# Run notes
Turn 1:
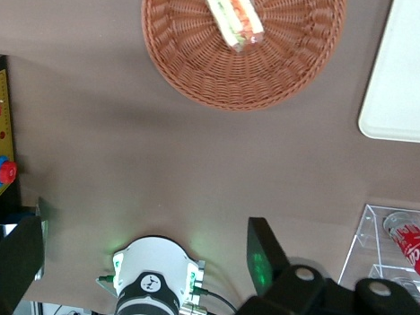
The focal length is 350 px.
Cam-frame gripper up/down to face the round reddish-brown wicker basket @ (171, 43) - Up.
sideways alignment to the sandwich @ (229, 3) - Right 8.8 centimeters.
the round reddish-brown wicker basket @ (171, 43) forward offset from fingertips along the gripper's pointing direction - 42.7 centimeters.
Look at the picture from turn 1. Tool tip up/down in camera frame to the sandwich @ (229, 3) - Up.
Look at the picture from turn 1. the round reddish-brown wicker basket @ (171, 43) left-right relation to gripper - Right.
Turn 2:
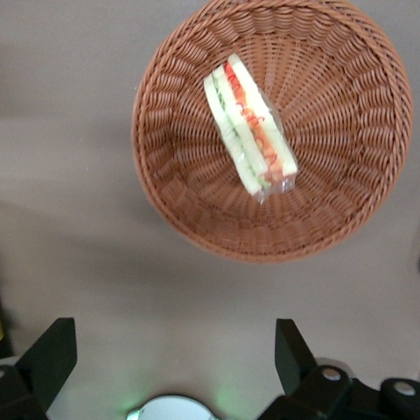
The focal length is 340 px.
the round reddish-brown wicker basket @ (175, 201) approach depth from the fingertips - 26.2 centimeters.
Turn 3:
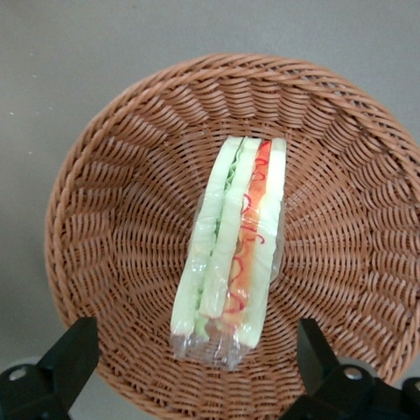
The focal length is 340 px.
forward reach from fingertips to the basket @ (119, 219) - 13.6 centimeters.
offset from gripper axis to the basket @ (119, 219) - Left 7.9 centimeters, up 2.6 centimeters.
